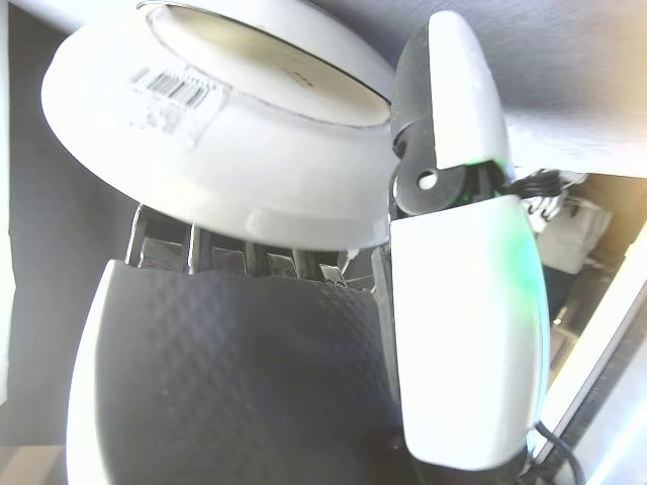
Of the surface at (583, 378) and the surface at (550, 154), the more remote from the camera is the surface at (583, 378).
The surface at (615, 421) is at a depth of 356 mm.
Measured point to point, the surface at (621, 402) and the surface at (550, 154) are 300 mm apart.
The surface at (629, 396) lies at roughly 352 mm from the camera.
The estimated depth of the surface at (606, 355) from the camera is 380 mm.
